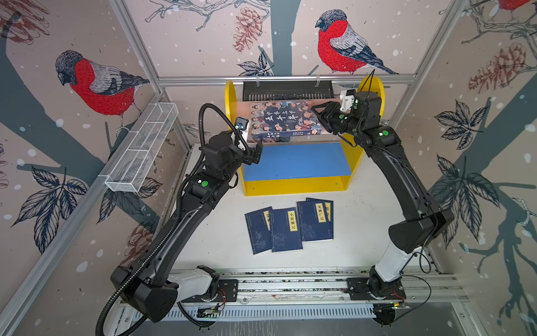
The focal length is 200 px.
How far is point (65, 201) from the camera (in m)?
0.56
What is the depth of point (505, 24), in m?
0.57
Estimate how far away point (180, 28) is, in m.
0.80
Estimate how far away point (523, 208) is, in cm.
54.0
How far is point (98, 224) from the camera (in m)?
0.65
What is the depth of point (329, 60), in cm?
90.8
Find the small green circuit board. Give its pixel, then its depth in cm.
(216, 312), 70.8 cm
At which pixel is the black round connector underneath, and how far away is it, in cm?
(388, 315), 71.4 cm
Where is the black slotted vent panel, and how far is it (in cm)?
(253, 91), 94.9 cm
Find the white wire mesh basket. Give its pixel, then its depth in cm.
(134, 165), 73.4 cm
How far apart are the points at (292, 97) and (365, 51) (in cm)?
38.0
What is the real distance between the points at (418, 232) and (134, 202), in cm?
95.3
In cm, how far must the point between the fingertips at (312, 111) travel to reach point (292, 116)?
7.4
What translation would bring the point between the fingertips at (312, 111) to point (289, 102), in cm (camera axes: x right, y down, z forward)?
-8.1, -4.7, 5.1
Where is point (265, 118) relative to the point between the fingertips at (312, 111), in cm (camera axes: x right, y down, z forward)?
-16.8, 2.5, -0.8
